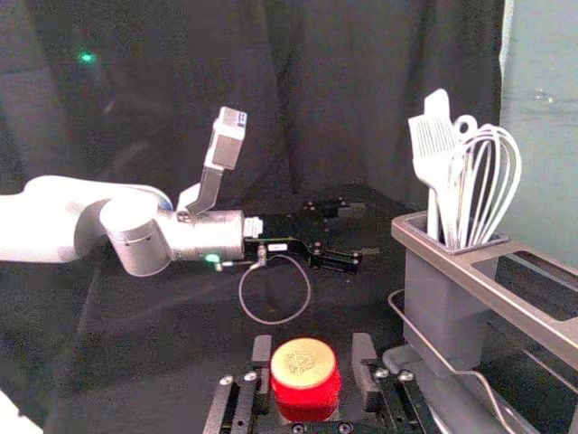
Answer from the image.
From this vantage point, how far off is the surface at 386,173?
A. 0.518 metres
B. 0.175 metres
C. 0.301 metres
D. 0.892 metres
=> D. 0.892 metres
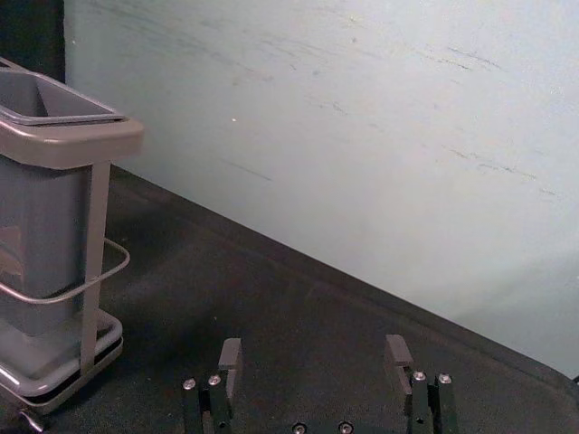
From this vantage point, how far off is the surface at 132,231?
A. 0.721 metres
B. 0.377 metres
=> B. 0.377 metres
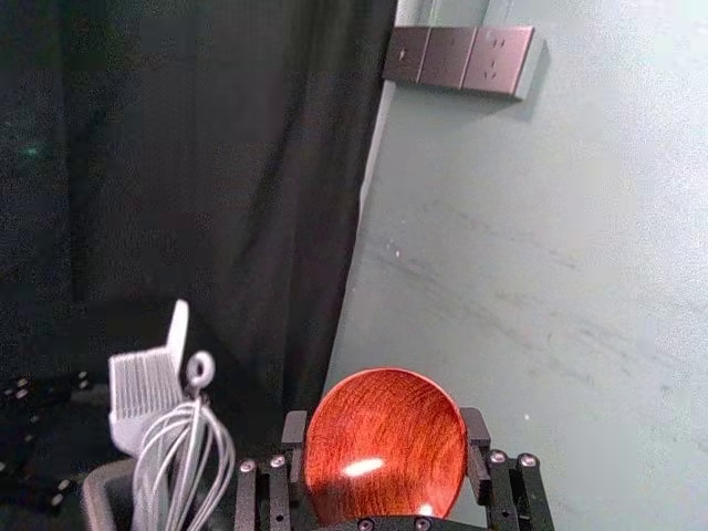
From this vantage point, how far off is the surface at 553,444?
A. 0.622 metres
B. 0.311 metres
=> A. 0.622 metres
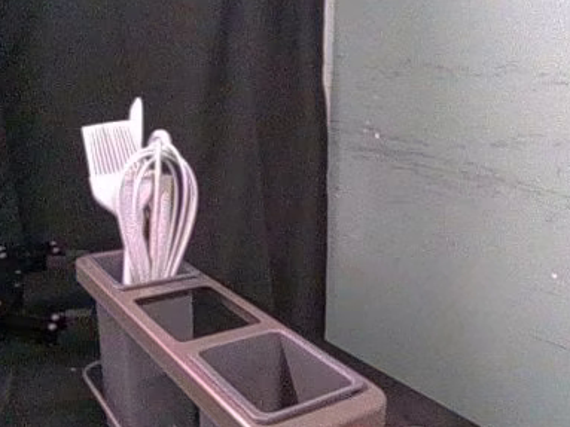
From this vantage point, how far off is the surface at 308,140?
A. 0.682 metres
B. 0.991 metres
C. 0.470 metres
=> B. 0.991 metres
